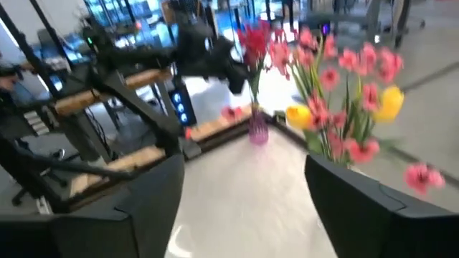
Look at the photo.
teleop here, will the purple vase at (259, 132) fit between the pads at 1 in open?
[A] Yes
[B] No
[B] No
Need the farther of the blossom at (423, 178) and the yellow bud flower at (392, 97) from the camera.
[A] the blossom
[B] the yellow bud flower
[B] the yellow bud flower
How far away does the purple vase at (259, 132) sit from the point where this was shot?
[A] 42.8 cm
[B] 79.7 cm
[B] 79.7 cm
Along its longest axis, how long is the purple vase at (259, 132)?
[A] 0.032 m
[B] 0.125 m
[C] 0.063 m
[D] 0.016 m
[B] 0.125 m
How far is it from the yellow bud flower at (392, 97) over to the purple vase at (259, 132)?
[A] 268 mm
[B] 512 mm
[B] 512 mm
